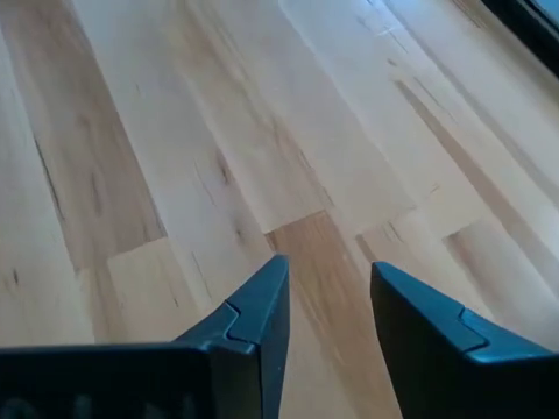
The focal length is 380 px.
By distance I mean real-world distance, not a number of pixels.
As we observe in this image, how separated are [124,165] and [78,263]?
56 millimetres

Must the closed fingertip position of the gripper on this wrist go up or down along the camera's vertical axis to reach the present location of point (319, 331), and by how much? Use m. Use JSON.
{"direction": "down", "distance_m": 0.040}

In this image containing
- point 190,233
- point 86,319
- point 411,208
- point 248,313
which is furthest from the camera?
point 411,208

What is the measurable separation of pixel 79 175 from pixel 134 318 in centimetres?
8.3

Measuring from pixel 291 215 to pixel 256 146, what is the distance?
0.049 meters

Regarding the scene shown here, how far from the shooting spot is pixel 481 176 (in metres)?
0.233

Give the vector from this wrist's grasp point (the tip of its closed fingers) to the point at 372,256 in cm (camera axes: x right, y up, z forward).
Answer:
(3.2, -0.7, 9.2)

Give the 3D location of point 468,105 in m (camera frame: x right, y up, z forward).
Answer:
(0.136, 0.075, 0.261)

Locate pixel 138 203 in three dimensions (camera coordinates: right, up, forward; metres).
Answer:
(-0.072, 0.003, 0.199)

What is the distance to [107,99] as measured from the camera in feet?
0.742

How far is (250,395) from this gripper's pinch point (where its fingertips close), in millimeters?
57

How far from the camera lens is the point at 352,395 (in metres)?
0.168

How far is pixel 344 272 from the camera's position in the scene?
194 millimetres

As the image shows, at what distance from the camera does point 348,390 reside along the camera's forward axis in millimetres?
169

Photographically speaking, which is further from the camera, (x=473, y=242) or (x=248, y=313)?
(x=473, y=242)

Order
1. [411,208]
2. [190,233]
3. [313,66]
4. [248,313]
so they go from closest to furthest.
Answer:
1. [248,313]
2. [190,233]
3. [411,208]
4. [313,66]

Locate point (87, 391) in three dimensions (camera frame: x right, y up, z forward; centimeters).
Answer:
(-1.8, -1.8, 3.8)

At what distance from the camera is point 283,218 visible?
204mm

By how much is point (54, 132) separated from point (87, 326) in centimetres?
11.0

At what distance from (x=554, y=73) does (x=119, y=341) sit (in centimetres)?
35.7

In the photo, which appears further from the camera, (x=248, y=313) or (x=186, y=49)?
(x=186, y=49)

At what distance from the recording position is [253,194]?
0.685ft

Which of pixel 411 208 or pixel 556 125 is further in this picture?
pixel 556 125

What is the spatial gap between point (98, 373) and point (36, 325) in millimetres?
161

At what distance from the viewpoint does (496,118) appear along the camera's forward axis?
25.8 centimetres

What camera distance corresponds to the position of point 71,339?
0.167m

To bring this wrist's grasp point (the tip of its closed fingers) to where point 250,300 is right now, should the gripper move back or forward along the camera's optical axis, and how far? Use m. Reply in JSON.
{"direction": "back", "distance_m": 0.031}
